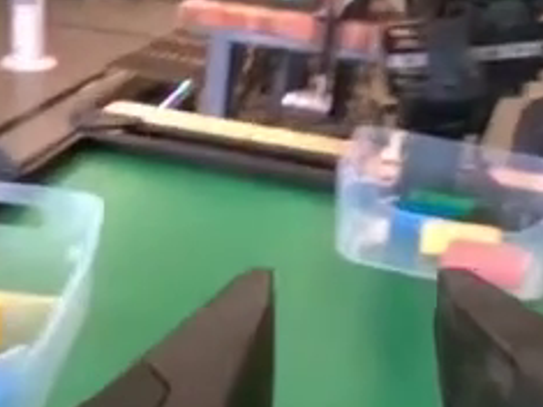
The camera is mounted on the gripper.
- camera-to-surface at (x=40, y=315) distance: 500 mm
- the surface at (x=100, y=137) to the surface at (x=391, y=77) depth separation: 242 mm
- nearer of the surface at (x=63, y=3) and the surface at (x=229, y=77): the surface at (x=229, y=77)
- the surface at (x=84, y=54) or the surface at (x=112, y=223) farther away: the surface at (x=84, y=54)
- line length the surface at (x=229, y=77) to the surface at (x=63, y=3): 3605 mm
- point-to-point distance the surface at (x=391, y=77)–the surface at (x=100, y=137): 363 mm
